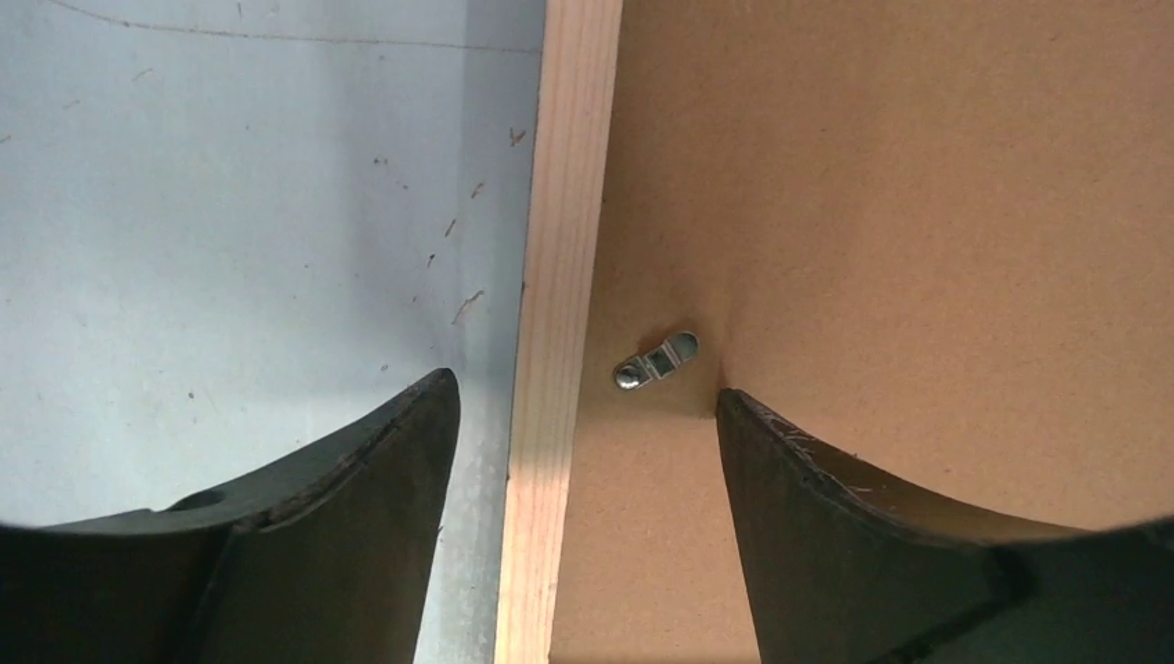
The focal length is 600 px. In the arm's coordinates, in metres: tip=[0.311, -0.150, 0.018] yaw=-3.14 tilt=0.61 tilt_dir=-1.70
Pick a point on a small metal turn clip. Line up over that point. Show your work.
Small metal turn clip: pixel (658, 361)
Spot straight below the gripper: (583, 404)
Gap right in the image ≈ 0.019 m
Gap up in the image ≈ 0.009 m
Image right, in the arm's axes = (cos(yaw), sin(yaw)) = (cos(-3.14), sin(-3.14)) = (-1.000, -0.002)
Image up, in the arm's axes = (-sin(yaw), cos(yaw)) = (0.002, -1.000)
Move = gap right * image right + gap up * image up = 0.019 * (-1.000, -0.002) + 0.009 * (0.002, -1.000) = (-0.019, -0.009) m
Target = tip + move = (0.311, -0.150) + (-0.019, -0.009) = (0.292, -0.159) m
Length of the move = sqrt((-0.019)^2 + (-0.009)^2) = 0.021 m
Already lined up (within 0.02 m)? 0.021 >= 0.02, so no
